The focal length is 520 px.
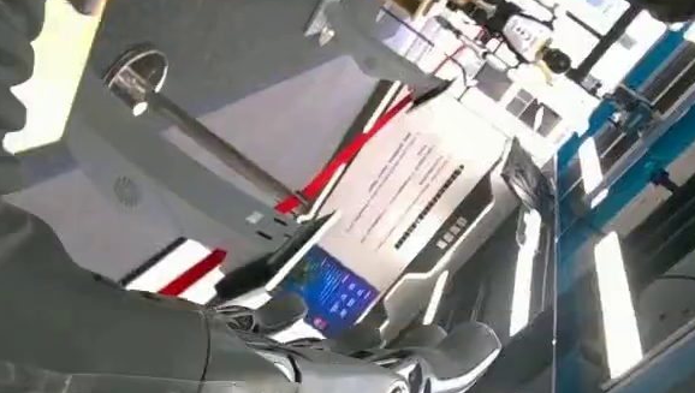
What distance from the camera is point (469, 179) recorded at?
645.9cm

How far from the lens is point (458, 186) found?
649.8 cm

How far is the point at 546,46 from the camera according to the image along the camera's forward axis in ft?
12.519

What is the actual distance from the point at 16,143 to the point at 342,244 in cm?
645.2

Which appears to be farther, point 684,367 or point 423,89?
point 423,89

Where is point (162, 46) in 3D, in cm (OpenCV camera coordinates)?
(-76.1, -62.3, 218.7)

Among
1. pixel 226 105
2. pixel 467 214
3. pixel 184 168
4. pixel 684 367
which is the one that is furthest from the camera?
pixel 467 214

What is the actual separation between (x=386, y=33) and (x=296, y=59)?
6.366 ft

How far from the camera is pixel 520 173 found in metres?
4.872

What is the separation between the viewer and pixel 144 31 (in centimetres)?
202.9

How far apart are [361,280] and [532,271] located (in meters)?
3.036

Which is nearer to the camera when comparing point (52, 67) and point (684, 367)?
point (52, 67)

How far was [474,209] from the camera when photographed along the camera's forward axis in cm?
635.4

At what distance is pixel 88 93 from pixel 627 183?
3575 mm

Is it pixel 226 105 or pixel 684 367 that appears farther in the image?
pixel 226 105

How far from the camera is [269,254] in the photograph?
1456 millimetres

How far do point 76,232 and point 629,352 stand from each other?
9.093 ft

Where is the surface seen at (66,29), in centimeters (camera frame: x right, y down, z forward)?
(-30.8, -18.4, 58.4)

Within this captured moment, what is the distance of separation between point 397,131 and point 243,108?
138.11 inches

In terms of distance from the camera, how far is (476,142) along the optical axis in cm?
638.1

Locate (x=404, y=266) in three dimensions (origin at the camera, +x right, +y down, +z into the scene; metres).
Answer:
(0.766, 0.927, 6.880)

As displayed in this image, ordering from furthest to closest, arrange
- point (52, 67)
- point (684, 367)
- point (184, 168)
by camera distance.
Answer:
point (684, 367) → point (184, 168) → point (52, 67)

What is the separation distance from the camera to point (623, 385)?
2.325 m
